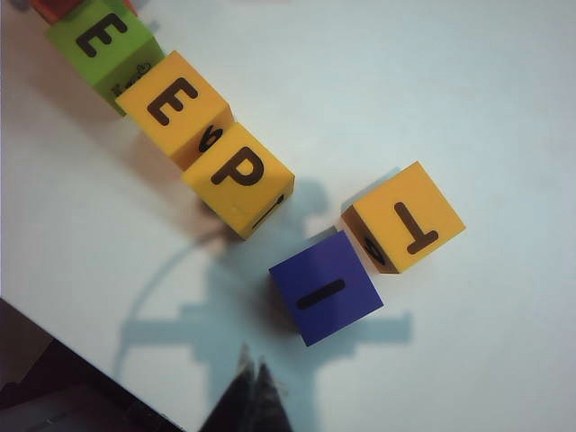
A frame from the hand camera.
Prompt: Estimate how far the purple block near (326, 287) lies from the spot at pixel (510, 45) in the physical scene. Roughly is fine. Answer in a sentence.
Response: Measured point to point, the spot at pixel (510, 45) and the purple block near (326, 287) are 24 centimeters apart.

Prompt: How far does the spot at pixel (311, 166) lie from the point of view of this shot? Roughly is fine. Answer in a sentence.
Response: Looking through the camera, the spot at pixel (311, 166) is about 30 centimeters away.

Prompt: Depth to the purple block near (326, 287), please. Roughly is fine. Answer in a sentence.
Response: From the lens, the purple block near (326, 287) is about 24 centimeters away.

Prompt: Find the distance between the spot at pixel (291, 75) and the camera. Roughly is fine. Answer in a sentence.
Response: The distance between the lens and the spot at pixel (291, 75) is 31 centimeters.

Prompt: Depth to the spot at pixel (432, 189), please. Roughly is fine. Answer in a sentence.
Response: In camera coordinates, the spot at pixel (432, 189) has a depth of 25 centimeters.

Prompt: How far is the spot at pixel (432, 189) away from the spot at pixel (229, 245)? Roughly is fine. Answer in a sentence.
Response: In the real scene, the spot at pixel (432, 189) and the spot at pixel (229, 245) are separated by 14 centimeters, point to point.

